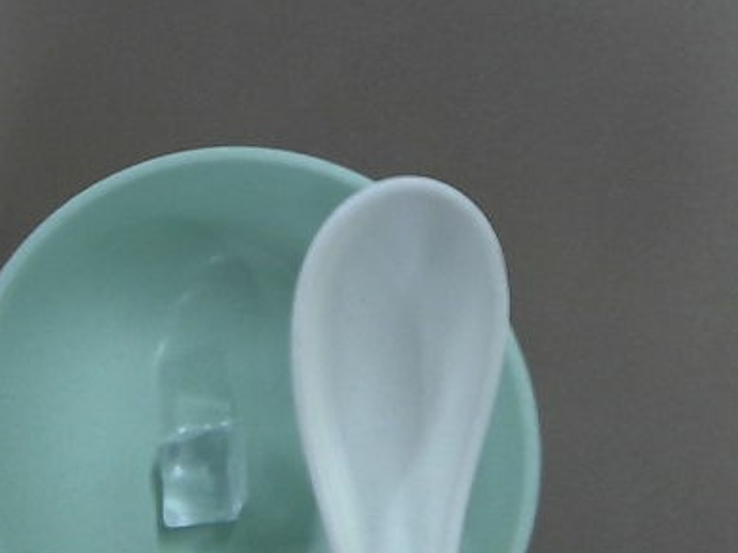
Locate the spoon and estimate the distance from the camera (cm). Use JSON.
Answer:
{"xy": [396, 381], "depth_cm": 16.0}

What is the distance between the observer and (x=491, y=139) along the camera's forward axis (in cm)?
24.7

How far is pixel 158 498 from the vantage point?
24.4cm

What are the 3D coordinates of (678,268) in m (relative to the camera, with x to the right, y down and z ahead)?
(0.084, -0.002, 0.245)

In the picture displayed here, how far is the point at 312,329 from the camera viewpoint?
0.16m

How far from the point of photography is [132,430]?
0.796 feet

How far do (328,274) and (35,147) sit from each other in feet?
0.45

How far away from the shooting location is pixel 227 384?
24.7cm

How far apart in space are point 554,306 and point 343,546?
0.388 ft

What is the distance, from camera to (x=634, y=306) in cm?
24.7

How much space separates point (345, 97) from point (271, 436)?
0.321 ft

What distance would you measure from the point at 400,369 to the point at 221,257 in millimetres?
95

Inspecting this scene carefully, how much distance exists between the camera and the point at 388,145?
25.0cm

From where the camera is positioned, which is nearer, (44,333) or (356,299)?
(356,299)

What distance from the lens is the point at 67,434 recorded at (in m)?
0.23

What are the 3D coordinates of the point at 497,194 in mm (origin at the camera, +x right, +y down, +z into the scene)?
(36, -23, 248)

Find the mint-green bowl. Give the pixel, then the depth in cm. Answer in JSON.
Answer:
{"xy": [63, 401], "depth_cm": 22.9}

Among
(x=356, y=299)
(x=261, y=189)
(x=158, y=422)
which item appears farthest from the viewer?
(x=158, y=422)

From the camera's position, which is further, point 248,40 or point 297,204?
point 248,40
